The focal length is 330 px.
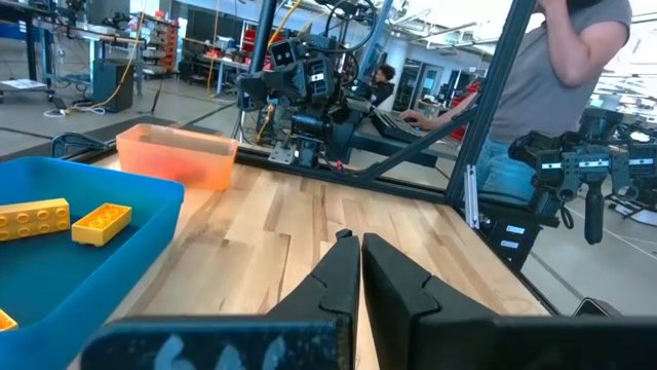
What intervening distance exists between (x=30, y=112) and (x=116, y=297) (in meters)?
3.418

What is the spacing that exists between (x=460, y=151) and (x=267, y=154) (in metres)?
0.440

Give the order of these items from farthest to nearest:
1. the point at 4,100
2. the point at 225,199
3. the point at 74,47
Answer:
1. the point at 74,47
2. the point at 4,100
3. the point at 225,199

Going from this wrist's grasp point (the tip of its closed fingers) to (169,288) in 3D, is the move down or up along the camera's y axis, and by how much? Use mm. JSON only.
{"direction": "down", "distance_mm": 79}

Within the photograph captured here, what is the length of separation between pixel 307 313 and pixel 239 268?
1.108 feet

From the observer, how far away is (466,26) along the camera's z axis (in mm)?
3636

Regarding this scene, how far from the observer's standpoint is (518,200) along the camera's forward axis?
84.0 centimetres

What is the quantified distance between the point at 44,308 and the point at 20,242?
0.123 metres

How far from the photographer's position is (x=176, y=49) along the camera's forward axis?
4.287 metres

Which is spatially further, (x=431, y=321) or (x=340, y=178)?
(x=340, y=178)

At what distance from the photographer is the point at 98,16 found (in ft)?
12.332

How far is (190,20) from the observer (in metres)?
4.202

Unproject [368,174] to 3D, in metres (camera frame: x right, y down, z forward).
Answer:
(0.081, -0.031, 0.743)

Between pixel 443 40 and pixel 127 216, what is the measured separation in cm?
401.3

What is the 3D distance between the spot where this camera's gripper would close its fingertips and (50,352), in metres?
0.234

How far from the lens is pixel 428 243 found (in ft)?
1.798

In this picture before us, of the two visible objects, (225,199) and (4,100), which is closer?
(225,199)

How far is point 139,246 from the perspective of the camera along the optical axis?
1.006 ft

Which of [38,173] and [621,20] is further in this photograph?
[621,20]

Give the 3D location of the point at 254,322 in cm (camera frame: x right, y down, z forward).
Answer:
(-0.8, 1.4, 3.5)

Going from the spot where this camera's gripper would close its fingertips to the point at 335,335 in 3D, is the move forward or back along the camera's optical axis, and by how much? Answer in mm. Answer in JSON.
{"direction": "back", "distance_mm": 75}

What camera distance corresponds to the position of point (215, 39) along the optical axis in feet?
13.913

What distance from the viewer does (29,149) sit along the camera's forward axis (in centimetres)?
215.5

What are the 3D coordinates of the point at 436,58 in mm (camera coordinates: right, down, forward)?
(1208, -1494, 3799)

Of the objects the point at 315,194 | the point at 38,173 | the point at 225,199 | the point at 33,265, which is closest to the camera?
the point at 33,265

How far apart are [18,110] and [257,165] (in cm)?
318.0

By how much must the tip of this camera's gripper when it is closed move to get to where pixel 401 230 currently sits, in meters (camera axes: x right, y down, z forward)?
(0.109, 0.053, 0.454)
